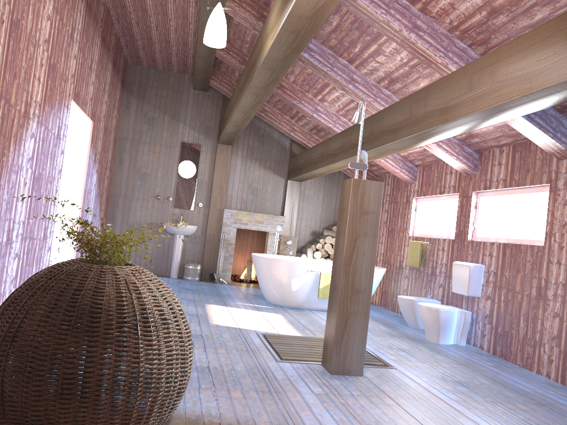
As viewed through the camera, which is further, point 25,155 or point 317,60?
point 317,60

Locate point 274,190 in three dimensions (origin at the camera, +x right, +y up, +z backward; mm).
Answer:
(-170, 418, -9145)

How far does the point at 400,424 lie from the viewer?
9.16 feet

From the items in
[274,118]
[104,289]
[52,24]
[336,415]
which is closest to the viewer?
[104,289]

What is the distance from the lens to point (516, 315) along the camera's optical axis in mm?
4814

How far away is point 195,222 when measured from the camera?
347 inches

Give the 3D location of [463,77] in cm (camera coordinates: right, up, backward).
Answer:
(132, 99, -360)

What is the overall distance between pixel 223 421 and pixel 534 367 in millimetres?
3268

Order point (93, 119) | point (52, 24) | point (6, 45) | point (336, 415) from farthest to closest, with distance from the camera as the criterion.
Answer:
point (93, 119) → point (52, 24) → point (6, 45) → point (336, 415)

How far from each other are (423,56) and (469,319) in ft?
9.50

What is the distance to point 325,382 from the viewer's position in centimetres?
343

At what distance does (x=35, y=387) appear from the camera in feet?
6.37

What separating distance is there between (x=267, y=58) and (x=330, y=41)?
136 centimetres

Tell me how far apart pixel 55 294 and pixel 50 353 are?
0.26 m

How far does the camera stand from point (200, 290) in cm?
732

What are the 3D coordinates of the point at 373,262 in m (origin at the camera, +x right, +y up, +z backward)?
(0.68, -0.38, -3.73)

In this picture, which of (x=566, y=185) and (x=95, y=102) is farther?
(x=95, y=102)

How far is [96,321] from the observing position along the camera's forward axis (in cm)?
204

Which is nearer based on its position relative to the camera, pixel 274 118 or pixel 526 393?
pixel 526 393

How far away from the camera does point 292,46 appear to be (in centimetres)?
383

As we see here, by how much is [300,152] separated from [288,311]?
3.70m

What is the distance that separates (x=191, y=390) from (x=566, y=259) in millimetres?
3361

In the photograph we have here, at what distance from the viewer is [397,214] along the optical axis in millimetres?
7809
